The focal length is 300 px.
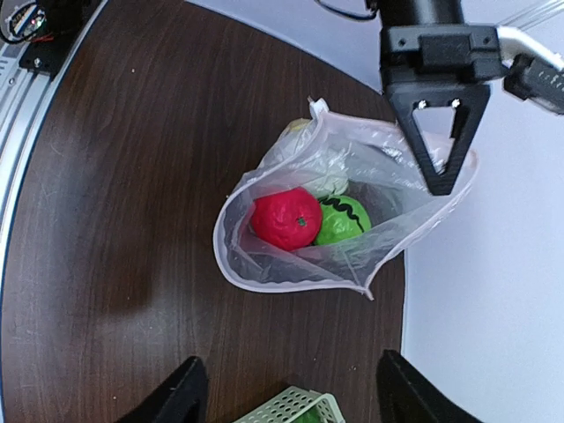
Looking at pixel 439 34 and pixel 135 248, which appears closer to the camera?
pixel 439 34

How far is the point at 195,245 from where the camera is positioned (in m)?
0.39

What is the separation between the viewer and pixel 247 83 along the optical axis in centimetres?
48.9

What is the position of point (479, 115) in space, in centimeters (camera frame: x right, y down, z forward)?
(11.7, -5.7, 14.9)

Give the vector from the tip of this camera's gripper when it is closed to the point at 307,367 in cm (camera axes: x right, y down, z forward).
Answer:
(3.3, 20.2, 34.6)

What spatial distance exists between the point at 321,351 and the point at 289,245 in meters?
0.25

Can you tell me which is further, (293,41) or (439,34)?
(293,41)

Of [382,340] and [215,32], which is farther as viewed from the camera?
[382,340]

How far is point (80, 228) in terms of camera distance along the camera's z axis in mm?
307

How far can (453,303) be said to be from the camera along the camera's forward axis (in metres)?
0.52

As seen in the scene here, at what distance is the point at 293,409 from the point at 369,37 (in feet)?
2.40

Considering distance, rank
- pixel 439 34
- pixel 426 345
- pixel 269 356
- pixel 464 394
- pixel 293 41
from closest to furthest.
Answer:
pixel 439 34 → pixel 269 356 → pixel 464 394 → pixel 426 345 → pixel 293 41

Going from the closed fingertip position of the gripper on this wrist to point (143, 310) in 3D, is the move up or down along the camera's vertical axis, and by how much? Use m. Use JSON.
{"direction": "down", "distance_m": 0.072}

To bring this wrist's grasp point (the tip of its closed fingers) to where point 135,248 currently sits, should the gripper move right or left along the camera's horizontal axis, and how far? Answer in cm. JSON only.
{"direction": "left", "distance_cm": 19.2}

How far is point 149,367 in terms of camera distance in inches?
12.43

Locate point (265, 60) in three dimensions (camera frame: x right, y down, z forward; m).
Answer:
(-0.040, -0.286, 0.524)

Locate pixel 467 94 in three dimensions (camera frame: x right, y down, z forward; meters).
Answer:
(0.105, -0.067, 0.143)

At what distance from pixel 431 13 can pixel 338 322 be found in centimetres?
47.3

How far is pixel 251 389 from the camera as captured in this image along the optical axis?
14.99 inches

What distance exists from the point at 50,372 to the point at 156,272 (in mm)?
198

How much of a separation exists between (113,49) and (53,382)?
0.47 m

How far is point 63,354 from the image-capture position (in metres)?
0.26

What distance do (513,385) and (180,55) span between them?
2.689ft

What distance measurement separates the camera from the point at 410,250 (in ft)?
2.12

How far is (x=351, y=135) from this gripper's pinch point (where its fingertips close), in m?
0.15

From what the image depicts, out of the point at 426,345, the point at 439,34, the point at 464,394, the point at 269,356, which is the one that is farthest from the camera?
the point at 426,345

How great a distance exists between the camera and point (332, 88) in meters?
0.61
